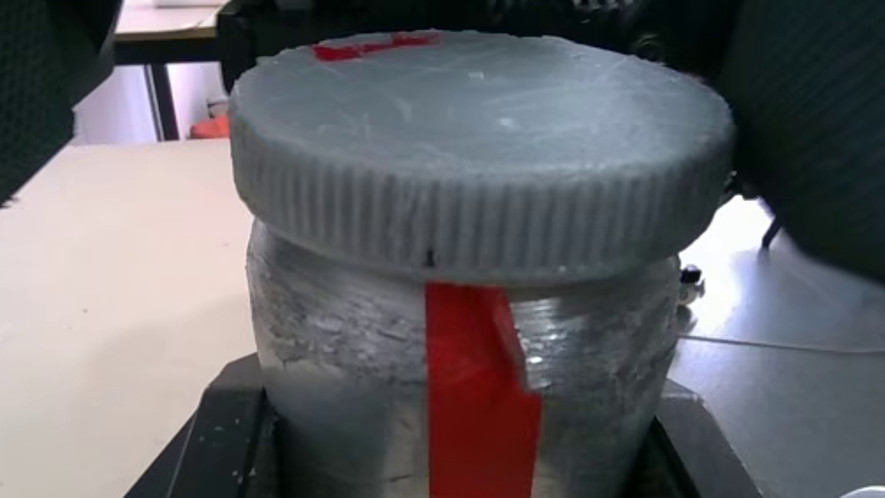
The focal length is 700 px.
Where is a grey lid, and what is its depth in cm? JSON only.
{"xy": [447, 182], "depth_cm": 5.3}
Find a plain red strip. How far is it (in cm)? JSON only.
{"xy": [482, 410], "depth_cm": 6.1}
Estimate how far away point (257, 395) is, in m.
0.076
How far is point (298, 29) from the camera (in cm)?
10.4
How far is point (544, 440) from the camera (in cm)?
6.2
